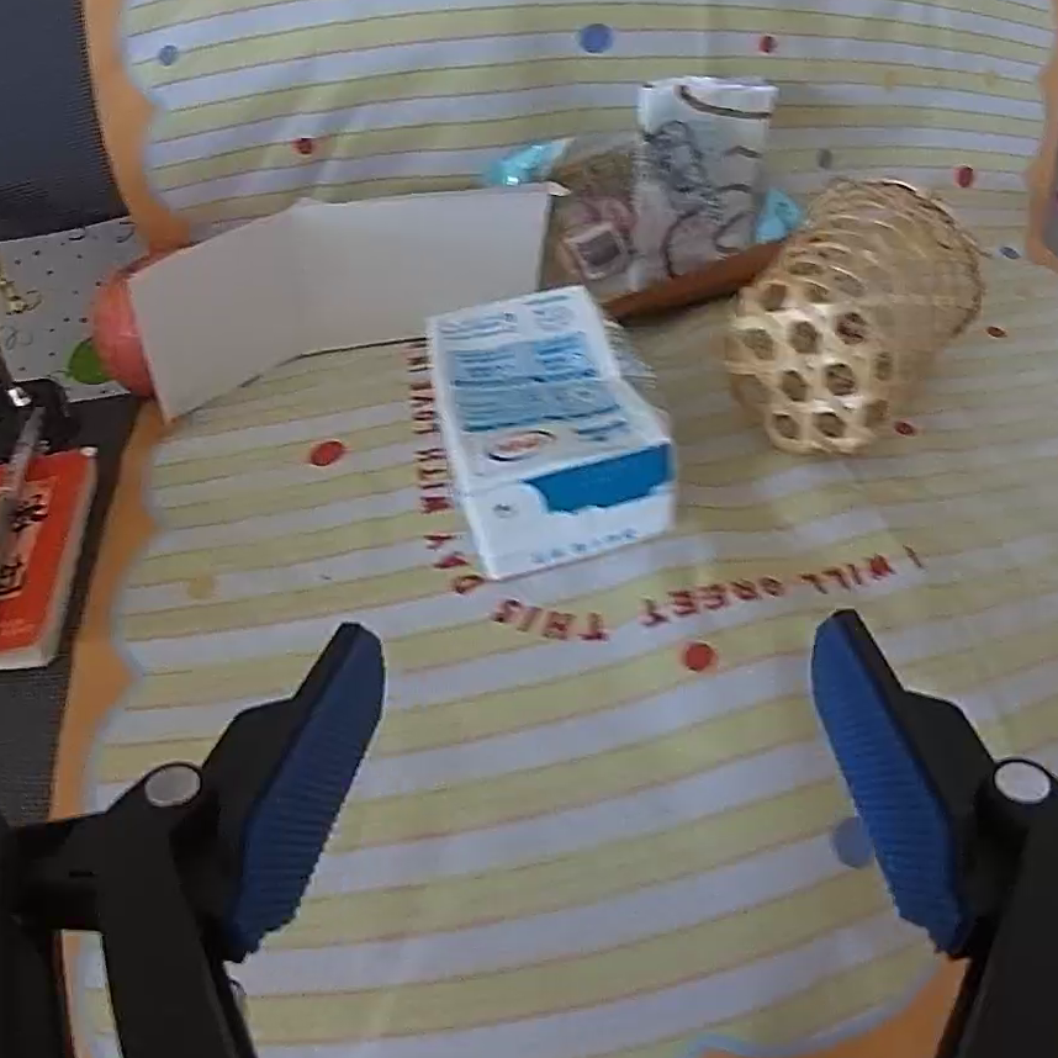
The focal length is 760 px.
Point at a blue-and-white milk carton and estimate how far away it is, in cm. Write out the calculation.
Position in the image: (551, 433)
Opposite edges: (447, 455), (649, 400)
Size in pixels = √((649 − 447)² + (455 − 400)²) = 209 px
Real size ≈ 6.7 cm
Depth = focal length × real size ÷ size in pixels = 760 × 6.7 ÷ 209 = 24.4 cm
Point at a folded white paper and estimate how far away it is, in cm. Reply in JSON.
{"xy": [340, 300], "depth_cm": 34.4}
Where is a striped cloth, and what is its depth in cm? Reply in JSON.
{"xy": [721, 784], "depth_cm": 18.7}
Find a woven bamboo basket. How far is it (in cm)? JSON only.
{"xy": [851, 337], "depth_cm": 24.4}
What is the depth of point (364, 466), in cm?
28.6
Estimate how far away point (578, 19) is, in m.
0.306
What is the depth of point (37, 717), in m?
0.191
